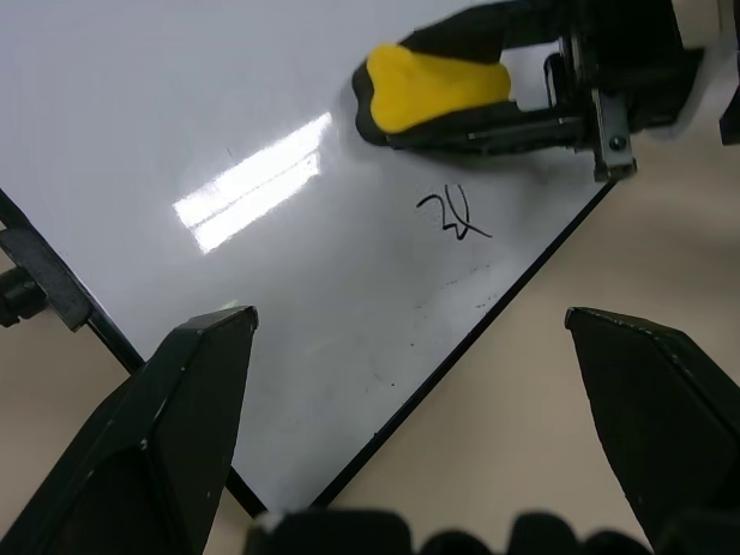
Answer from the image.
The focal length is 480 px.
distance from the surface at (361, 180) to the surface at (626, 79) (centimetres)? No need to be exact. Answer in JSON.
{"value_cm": 10}

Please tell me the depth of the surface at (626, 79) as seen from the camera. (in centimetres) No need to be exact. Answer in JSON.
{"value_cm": 16}

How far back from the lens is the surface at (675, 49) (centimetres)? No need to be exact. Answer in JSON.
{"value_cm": 15}

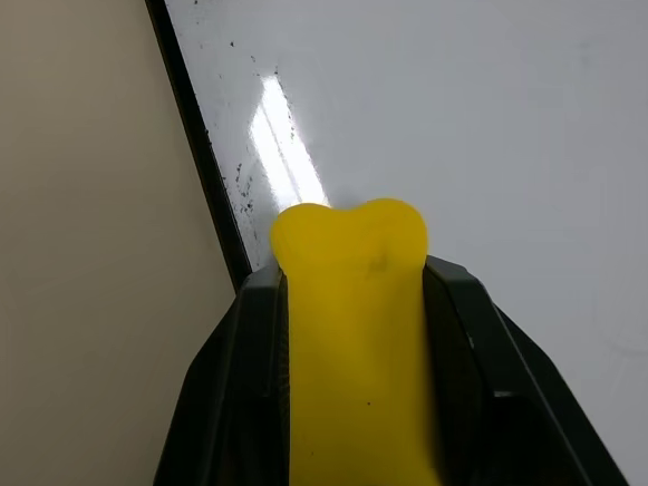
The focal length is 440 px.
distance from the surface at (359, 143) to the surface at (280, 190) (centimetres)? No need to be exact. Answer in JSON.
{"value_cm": 3}

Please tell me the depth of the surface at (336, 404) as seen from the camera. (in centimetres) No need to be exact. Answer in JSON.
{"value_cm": 8}

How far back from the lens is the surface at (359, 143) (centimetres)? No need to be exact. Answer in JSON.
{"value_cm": 12}

